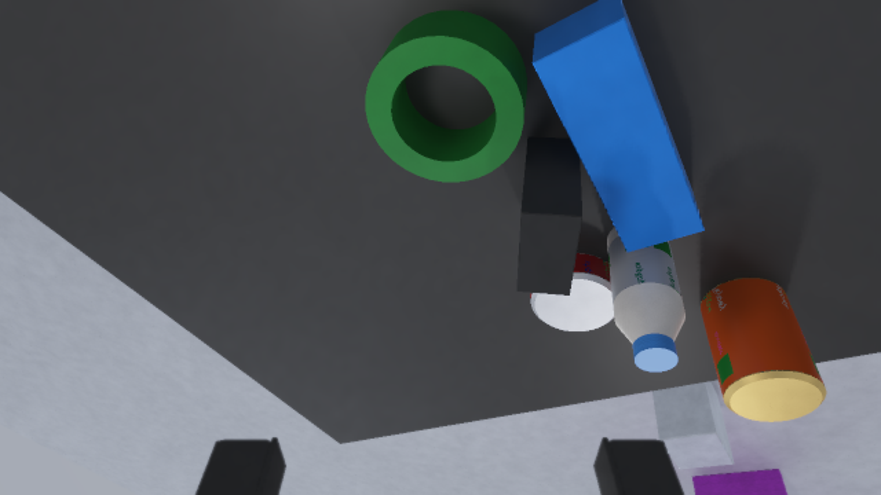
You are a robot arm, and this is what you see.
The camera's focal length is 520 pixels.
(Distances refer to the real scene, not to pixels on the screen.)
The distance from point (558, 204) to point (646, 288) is 10.8 centimeters.
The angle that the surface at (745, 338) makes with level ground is 90 degrees.
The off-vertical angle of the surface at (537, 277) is 90 degrees.
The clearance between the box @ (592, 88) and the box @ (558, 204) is 0.5 centimeters.
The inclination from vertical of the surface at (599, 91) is 90 degrees.
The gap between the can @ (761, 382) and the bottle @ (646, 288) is 6.7 centimeters.
